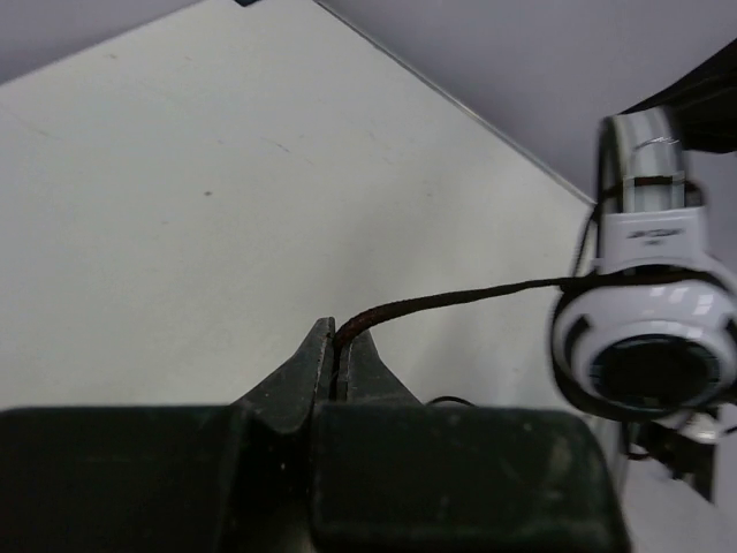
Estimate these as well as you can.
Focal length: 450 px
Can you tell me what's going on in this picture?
A dark gripper pinches a thin dark cord that leads to white and black headphones on the right, with a pale tabletop behind them.
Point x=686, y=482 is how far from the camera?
50.6 cm from the camera.
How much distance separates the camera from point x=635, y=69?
Maybe 60.0 cm.
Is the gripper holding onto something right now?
Yes, a thin dark cord is pinched between its jaws.
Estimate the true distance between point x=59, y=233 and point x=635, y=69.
roughly 70.9 cm
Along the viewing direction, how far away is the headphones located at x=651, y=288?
Looks like 23.5 cm.
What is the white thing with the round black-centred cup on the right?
It looks like a pair of headphones.
